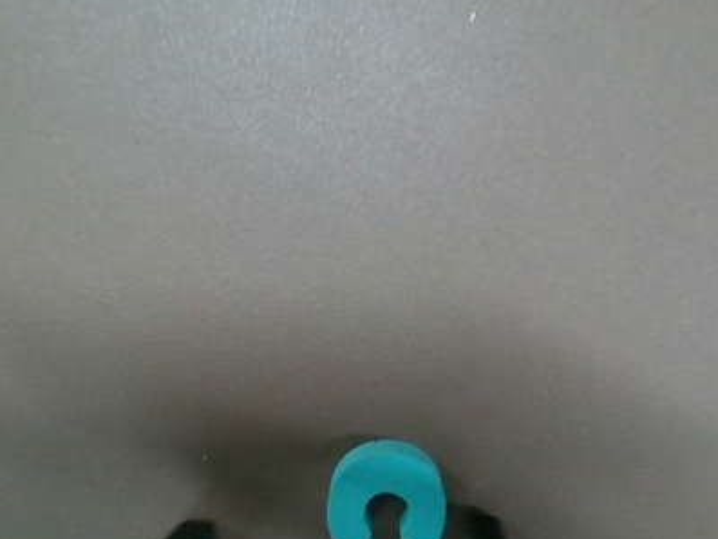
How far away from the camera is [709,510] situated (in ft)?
0.487

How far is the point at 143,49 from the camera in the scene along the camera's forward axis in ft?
0.462

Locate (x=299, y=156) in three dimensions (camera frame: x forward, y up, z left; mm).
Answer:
(142, 23, 12)

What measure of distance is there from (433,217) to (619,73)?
1.88 inches

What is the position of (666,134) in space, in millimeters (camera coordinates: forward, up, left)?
(142, 28, -63)

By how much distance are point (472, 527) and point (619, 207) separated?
0.241 feet

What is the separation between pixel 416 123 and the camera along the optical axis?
0.142 meters

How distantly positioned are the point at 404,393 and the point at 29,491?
81 mm

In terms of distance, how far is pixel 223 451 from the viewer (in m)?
0.147

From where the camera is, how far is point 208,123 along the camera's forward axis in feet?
0.465

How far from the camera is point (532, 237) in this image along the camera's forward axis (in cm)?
14.4

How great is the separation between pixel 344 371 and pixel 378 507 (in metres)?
0.030

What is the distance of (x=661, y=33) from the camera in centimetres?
14.0

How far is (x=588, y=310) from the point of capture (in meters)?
0.145

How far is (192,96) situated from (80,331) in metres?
0.053

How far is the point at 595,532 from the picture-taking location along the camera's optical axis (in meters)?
0.149

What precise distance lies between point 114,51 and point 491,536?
0.407 feet

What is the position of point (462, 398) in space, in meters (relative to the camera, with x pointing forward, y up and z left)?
(0.146, -0.027, -0.022)
